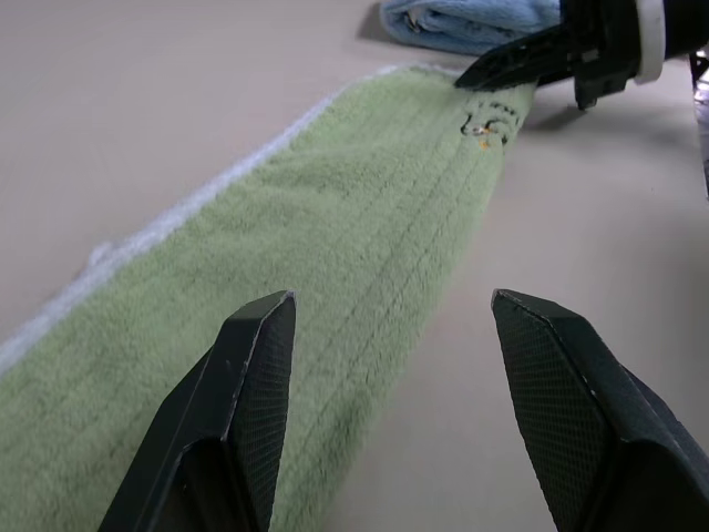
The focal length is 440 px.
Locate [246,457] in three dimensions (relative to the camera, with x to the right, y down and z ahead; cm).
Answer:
(-1.6, 2.8, 6.3)

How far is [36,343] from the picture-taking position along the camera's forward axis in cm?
13.6

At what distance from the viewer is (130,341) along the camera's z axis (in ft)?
0.477

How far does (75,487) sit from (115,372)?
35mm

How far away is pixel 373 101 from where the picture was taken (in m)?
0.269

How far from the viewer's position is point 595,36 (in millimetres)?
243

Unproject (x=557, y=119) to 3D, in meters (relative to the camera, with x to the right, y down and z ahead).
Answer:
(0.135, -0.099, 0.289)

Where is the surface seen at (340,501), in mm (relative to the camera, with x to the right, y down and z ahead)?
(-4, 62, 114)

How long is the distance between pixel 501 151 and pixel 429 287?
110 mm

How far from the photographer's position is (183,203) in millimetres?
194

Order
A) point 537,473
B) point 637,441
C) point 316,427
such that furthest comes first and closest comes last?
point 316,427, point 537,473, point 637,441

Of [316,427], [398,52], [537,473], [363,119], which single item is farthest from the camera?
[398,52]

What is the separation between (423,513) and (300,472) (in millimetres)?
34

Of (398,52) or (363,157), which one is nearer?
(363,157)

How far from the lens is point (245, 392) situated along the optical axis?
65 mm

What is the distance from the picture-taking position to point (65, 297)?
151 mm

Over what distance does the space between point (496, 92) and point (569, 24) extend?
5.3cm

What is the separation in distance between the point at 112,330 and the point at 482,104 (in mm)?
233

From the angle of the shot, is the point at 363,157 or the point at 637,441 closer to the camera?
the point at 637,441

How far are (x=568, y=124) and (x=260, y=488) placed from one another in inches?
11.63

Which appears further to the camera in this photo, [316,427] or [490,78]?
[490,78]

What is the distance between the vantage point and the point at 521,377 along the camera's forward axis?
0.289 ft

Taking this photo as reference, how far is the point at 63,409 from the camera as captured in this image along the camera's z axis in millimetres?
121
